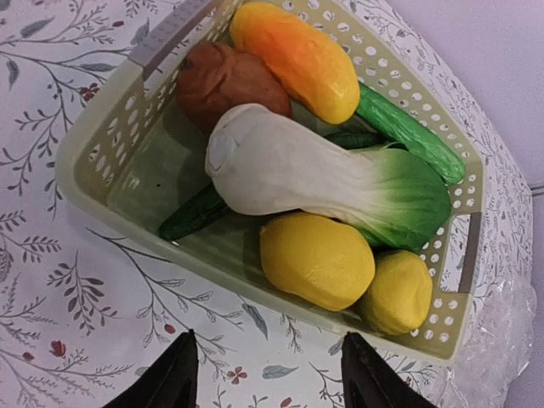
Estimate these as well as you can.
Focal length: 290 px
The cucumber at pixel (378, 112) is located 21 centimeters from the end effector's fingertips.
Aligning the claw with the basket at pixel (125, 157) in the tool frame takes 9 centimeters left and 4 centimeters up.
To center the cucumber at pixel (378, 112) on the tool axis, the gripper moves 9 centimeters right and 6 centimeters up.
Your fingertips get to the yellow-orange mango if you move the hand 3 centimeters right, 9 centimeters up and 14 centimeters forward.
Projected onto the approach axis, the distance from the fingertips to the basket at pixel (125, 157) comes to 10 centimeters.
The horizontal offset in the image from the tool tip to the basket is 9 centimeters left.
